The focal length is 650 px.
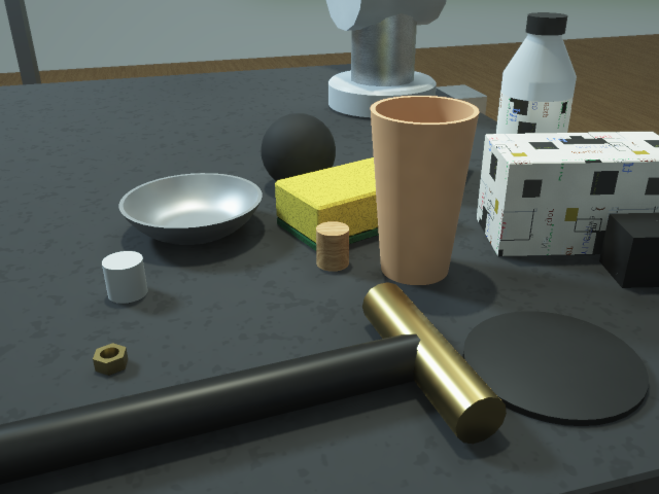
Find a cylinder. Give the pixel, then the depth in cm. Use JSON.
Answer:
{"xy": [333, 246], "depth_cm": 44.3}

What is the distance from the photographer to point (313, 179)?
506 mm

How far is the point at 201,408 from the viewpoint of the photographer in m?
0.30

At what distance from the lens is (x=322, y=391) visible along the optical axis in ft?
1.03

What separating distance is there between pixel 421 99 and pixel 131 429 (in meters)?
0.27

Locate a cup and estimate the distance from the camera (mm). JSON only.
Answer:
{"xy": [420, 182], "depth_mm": 394}

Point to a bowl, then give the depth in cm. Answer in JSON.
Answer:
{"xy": [191, 207], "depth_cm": 53.7}

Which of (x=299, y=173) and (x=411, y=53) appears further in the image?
(x=411, y=53)

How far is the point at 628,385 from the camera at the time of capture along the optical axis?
33.5 centimetres

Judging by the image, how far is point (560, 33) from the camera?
1.638ft

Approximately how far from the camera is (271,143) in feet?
1.82

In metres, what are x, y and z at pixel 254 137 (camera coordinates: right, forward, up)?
(-0.083, 0.725, 0.123)

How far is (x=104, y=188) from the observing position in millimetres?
591

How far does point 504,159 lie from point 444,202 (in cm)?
7.5

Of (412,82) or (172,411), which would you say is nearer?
(172,411)

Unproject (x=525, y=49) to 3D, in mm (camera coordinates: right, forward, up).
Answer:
(154, 510, 155)

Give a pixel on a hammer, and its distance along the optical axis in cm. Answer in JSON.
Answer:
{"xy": [265, 395], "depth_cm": 30.6}

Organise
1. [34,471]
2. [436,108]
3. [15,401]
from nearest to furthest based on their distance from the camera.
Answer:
[34,471] < [15,401] < [436,108]

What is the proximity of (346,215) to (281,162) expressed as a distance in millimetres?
105

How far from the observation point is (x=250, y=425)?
31.6cm

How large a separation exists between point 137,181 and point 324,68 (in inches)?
20.66
